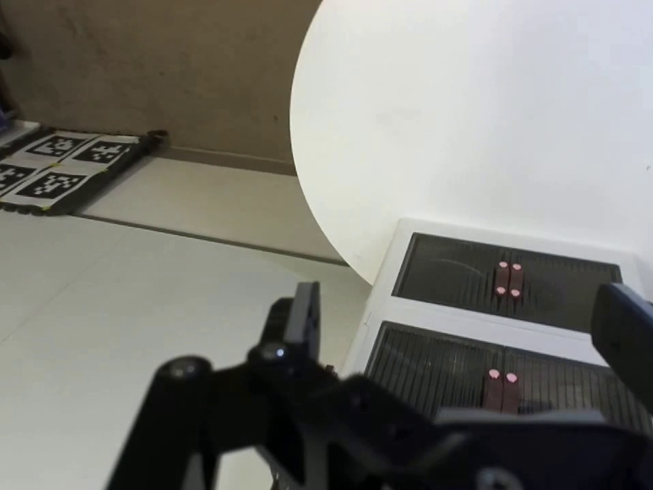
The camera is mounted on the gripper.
Let me know whether the surface at (198,199) is farther from the camera than 3 ft.
[a] No [b] Yes
b
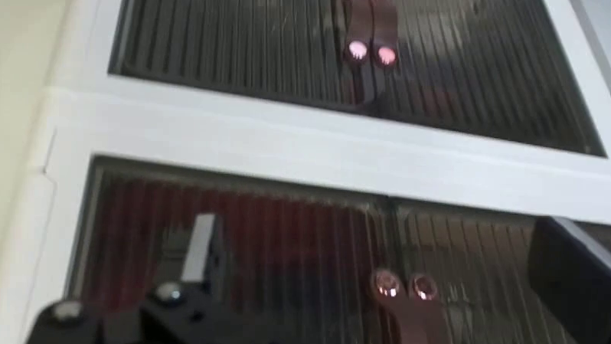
Let me know whether the surface at (405,18) is farther from the camera than 4 ft.
[a] No [b] Yes
a
